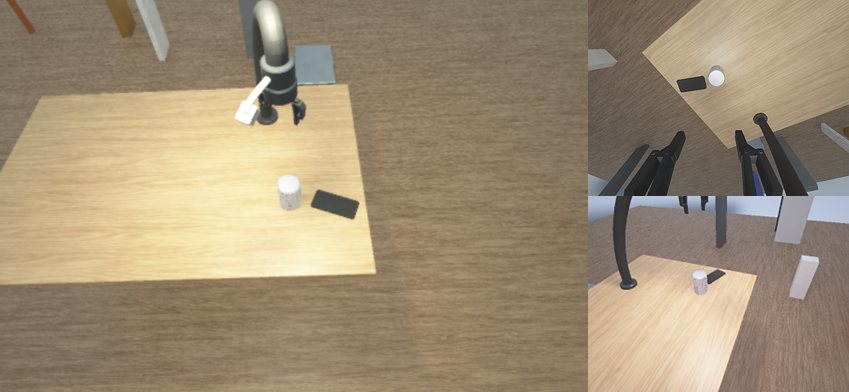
Q1. how far away is the can near x=716, y=76 from the phone near x=691, y=84
No need to be exact. Tell me briefly.
A1. Around 0.19m, point to point.

Q2. whats closer to the camera the can near x=716, y=76 or the phone near x=691, y=84
Answer in a sentence.
A2. It looks like the can is nearer.

Q3. How far is the spot at x=687, y=107 from where the picture was taken? No need to be exact. Tell me briefly.
A3. Approximately 1.50m.

Q4. Please tell me whether the spot at x=716, y=25 or the spot at x=725, y=115 is farther from the camera. Tell me briefly.
A4. Probably the spot at x=725, y=115.

Q5. Estimate the camera's range to the spot at x=615, y=94. No need to be exact. Tell me briefly.
A5. About 1.38m.

